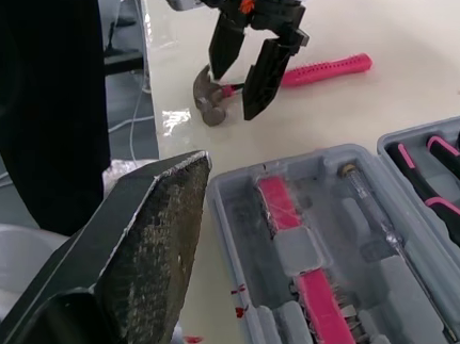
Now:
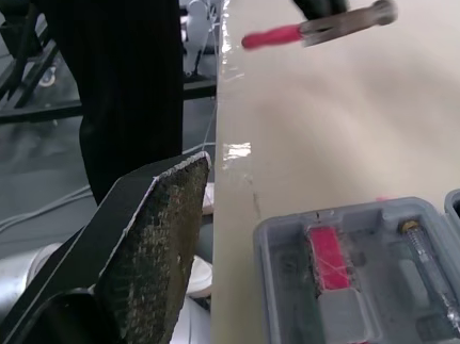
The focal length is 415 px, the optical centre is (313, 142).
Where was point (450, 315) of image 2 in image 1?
[389, 238]
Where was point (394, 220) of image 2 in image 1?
[334, 166]
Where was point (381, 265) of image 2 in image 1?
[326, 205]
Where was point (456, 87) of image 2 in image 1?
[379, 44]
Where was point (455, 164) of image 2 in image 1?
[383, 113]
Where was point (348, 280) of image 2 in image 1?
[298, 220]
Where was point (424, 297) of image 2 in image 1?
[365, 227]
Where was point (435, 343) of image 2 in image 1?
[378, 262]
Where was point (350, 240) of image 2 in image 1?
[296, 187]
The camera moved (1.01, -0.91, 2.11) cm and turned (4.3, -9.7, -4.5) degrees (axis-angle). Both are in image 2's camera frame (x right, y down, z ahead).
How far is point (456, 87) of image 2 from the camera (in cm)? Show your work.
In image 1: (379, 44)
Lens distortion: small
Corrected for the turn = (379, 44) rotated by (-4.3, 9.7, 4.5) degrees = (459, 81)
Disparity in y = 81 - 87 = -6 px, too small to triangulate
Depth by eye ~ 42.6 cm
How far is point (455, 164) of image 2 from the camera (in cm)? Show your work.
In image 1: (383, 113)
Lens distortion: small
Corrected for the turn = (383, 113) rotated by (-4.3, 9.7, 4.5) degrees = (459, 152)
Disparity in y = 152 - 164 = -12 px
Pixels from centre = 152 - 142 = 10 px
Depth = (focal length * move down - pixels from centre * move ahead) / disparity = (415 * (-0.91) - 10 * 2.11) / (-12) = (-377.65 - 21.1) / (-12) = -398.75 / (-12) = 33.2 cm
